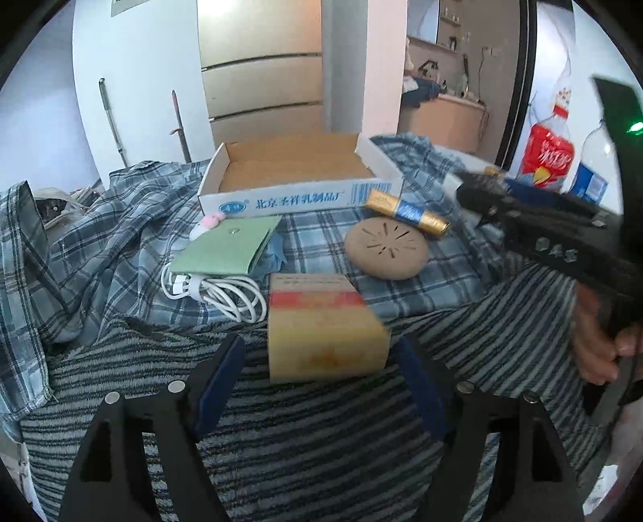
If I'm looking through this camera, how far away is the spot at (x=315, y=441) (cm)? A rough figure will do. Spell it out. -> ten centimetres
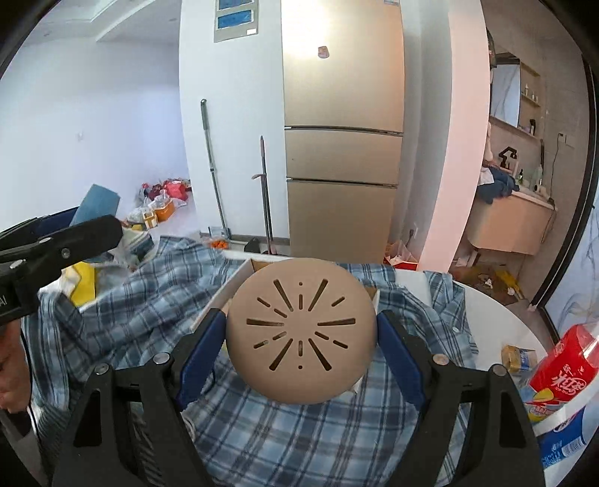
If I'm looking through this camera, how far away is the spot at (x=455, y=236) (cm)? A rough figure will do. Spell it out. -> one hundred twelve centimetres
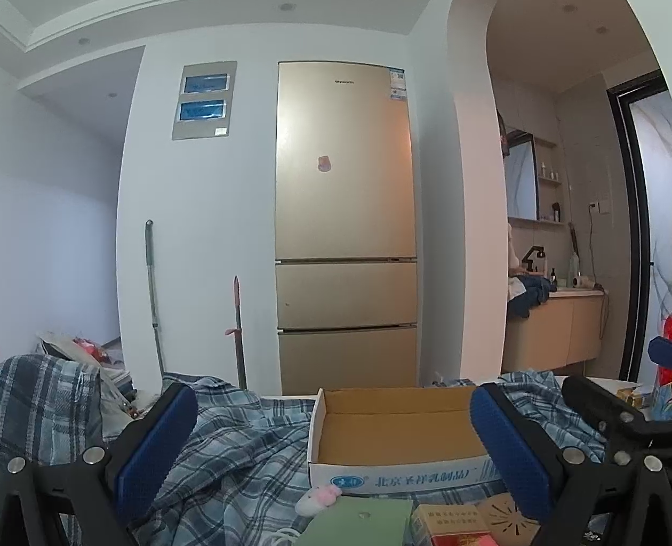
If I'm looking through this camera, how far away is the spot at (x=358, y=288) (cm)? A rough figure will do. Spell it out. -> one hundred nineteen centimetres
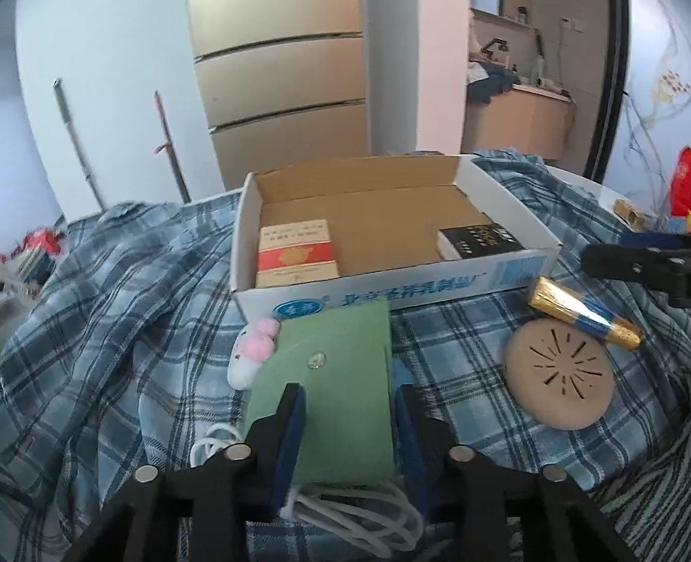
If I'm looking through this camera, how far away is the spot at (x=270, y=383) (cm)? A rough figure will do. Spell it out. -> fourteen centimetres
